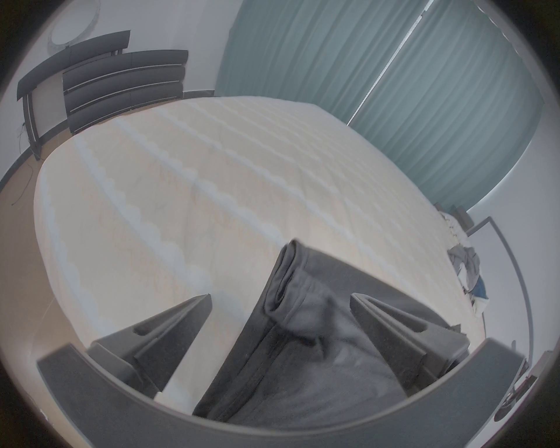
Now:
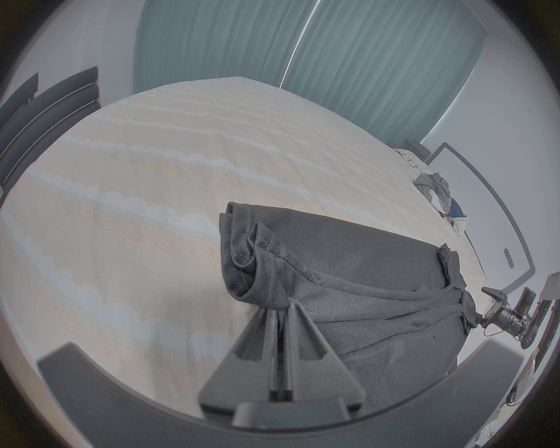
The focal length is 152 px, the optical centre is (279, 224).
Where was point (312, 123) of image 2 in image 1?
[370, 171]
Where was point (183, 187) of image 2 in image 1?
[265, 201]
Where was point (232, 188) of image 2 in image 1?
[300, 215]
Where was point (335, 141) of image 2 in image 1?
[386, 194]
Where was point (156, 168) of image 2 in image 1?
[246, 176]
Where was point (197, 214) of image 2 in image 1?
[273, 226]
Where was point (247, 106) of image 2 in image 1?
[319, 141]
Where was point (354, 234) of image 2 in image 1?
[378, 281]
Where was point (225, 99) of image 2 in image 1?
[302, 127]
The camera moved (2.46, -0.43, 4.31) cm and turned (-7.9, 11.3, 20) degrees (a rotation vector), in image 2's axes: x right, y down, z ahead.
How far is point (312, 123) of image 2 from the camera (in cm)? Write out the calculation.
In image 1: (370, 171)
Lens distortion: too large to triangulate
Estimated depth ~ 41.1 cm
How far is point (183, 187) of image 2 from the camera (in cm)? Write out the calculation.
In image 1: (265, 201)
Lens distortion: too large to triangulate
Estimated depth ~ 12.0 cm
